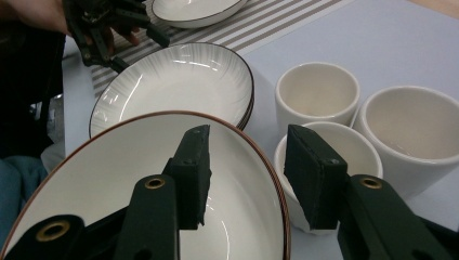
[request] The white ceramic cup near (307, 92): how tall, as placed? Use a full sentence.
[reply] The white ceramic cup near (307, 92) rises 0.07 m from the table.
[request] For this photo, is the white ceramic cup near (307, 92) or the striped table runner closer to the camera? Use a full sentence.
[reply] Looking at the white ceramic cup near (307, 92) and the striped table runner, what sits nearer the lens is the white ceramic cup.
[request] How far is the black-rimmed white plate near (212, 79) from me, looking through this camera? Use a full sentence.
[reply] The distance from the camera to the black-rimmed white plate near (212, 79) is 0.29 m.
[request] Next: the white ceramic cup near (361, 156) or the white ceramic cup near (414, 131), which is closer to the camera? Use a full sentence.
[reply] When the white ceramic cup near (361, 156) and the white ceramic cup near (414, 131) are compared by distance to the camera, the closer is the white ceramic cup near (361, 156).
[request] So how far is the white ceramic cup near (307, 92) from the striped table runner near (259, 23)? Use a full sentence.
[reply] Between the white ceramic cup near (307, 92) and the striped table runner near (259, 23), the distance is 0.20 m.
